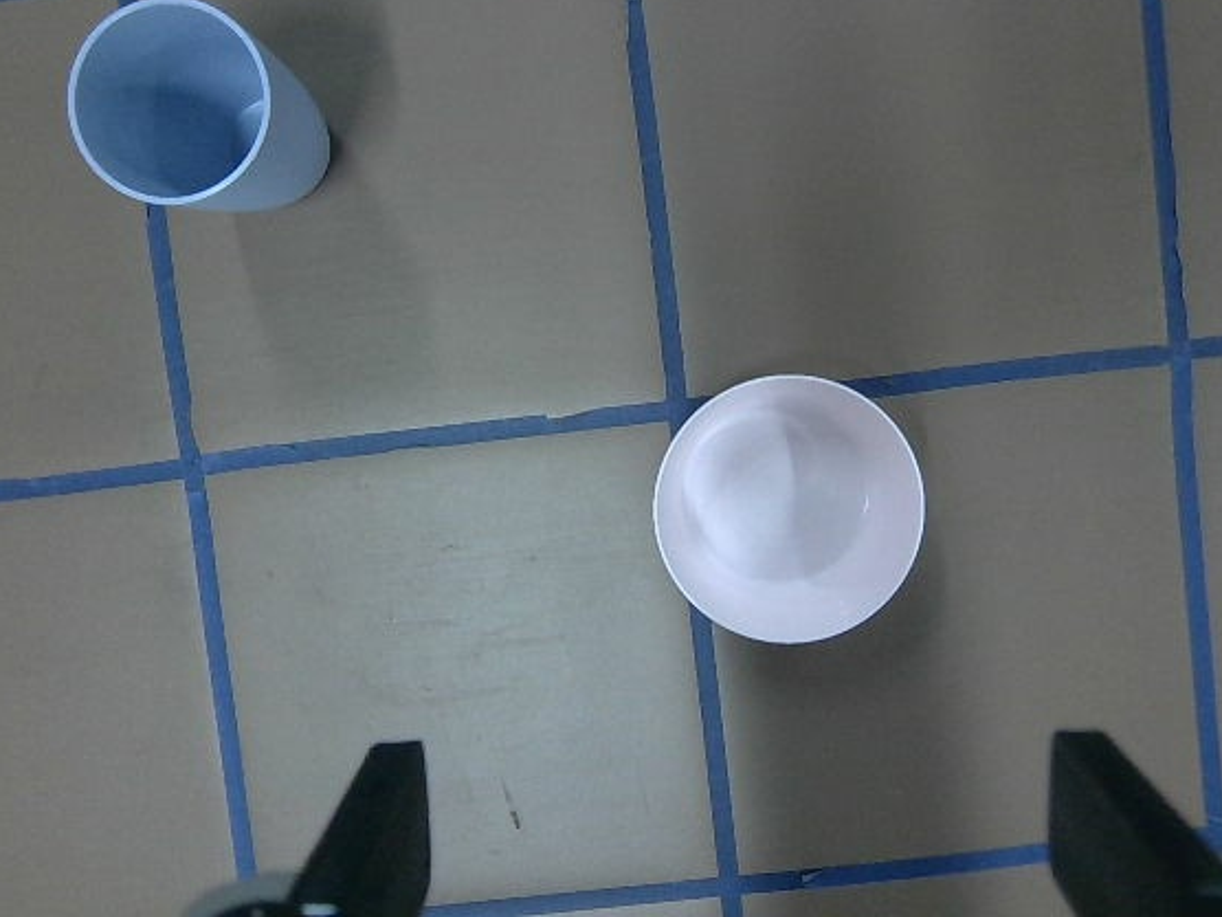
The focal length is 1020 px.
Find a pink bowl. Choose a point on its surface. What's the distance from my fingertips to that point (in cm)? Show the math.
Where the fingertips would meet: pixel (731, 759), depth ≈ 16.0 cm
Pink bowl: pixel (790, 506), depth ≈ 49.2 cm
Ahead = object depth − fingertip depth = 49.2 − 16.0 = 33.2 cm
Right of the fingertips ≈ 5.4 cm
Down from the fingertips ≈ -0.3 cm
Total distance = √(ahead² + right² + down²) = √(33.2² + 5.4² + (-0.3)²) = 33.6 cm
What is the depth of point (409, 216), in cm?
49.0
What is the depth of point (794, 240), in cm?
48.6
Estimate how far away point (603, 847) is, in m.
0.506
